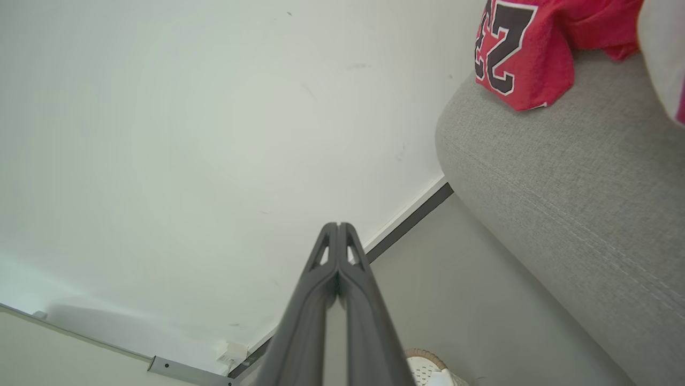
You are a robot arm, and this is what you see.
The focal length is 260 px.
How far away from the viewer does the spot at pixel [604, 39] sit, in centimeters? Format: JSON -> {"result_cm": 18.0}
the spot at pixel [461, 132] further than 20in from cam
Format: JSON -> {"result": false}
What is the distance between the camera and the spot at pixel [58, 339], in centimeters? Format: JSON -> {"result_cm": 69.4}
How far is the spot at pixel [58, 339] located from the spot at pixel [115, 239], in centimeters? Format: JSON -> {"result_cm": 32.8}
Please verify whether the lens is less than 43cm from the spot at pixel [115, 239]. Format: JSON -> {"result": false}
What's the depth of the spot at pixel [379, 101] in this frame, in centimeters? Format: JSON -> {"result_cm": 59.6}
